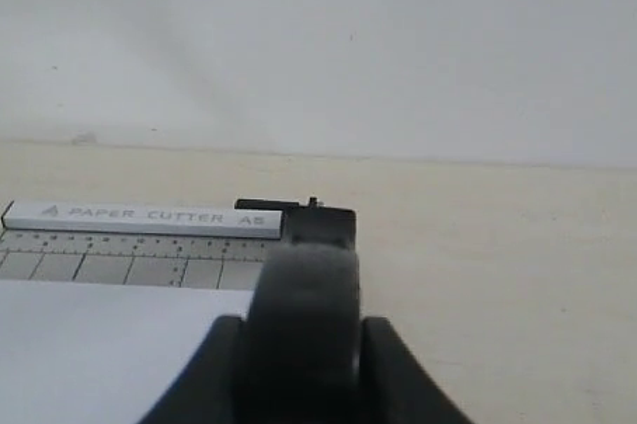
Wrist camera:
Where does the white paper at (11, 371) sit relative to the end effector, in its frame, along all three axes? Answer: Left: 5.1 inches, then down: 4.8 inches, then forward: 6.6 inches.
